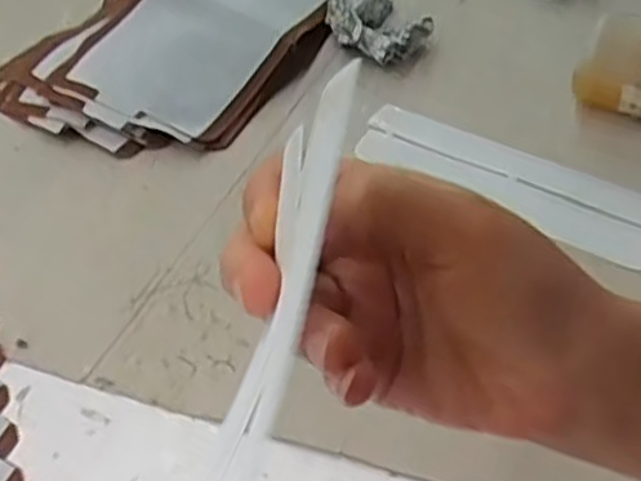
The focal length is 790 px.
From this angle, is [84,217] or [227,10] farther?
[227,10]

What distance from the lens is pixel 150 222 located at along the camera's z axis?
0.506 metres

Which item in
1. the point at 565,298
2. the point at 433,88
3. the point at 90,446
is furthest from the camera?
the point at 433,88

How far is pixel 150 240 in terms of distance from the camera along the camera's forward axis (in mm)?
493

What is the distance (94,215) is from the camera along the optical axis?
50.7 centimetres

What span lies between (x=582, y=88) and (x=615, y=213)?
0.116 metres

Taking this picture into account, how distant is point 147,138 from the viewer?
551mm

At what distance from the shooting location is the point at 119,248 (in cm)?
48.9

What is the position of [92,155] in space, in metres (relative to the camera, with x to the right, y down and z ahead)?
(-0.154, -0.058, 0.548)

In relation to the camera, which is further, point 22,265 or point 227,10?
point 227,10

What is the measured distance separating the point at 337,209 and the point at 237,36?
43.1 cm

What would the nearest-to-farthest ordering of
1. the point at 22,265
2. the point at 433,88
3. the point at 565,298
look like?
the point at 565,298, the point at 22,265, the point at 433,88

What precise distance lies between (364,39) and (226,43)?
0.365 ft

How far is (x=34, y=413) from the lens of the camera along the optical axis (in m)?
0.404

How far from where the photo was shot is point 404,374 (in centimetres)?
22.8

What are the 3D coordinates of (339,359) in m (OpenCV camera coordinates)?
(0.005, 0.027, 0.182)

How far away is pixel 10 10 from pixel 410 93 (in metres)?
0.346

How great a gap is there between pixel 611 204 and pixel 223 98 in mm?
273

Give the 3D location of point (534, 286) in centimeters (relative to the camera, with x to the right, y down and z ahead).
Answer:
(5.6, 1.2, 20.3)

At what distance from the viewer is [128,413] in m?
0.401

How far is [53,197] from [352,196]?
0.367 metres

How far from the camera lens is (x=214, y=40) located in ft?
1.929

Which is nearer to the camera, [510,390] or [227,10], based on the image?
[510,390]
